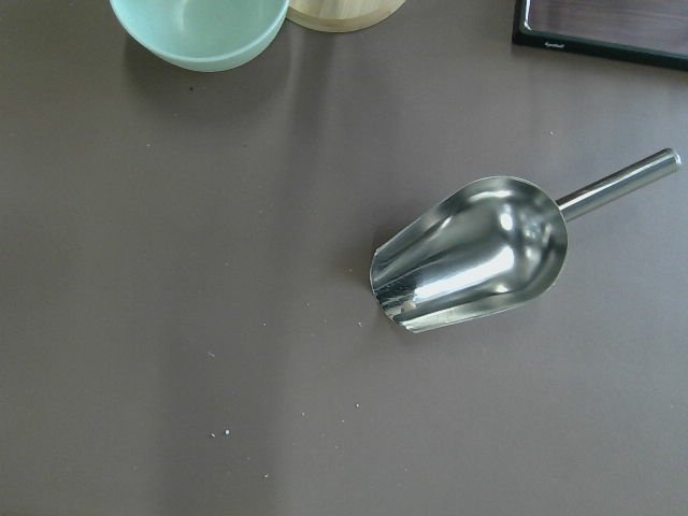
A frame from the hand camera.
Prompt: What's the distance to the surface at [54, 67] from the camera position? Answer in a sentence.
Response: The camera is separated from the surface at [54, 67] by 406 mm.

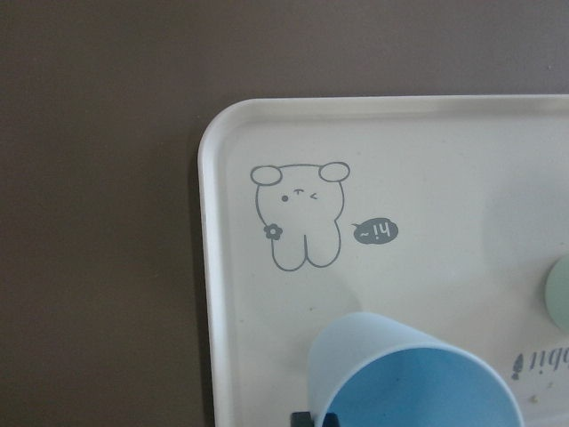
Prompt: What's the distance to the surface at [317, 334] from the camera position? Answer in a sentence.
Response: The camera is separated from the surface at [317, 334] by 245 mm.

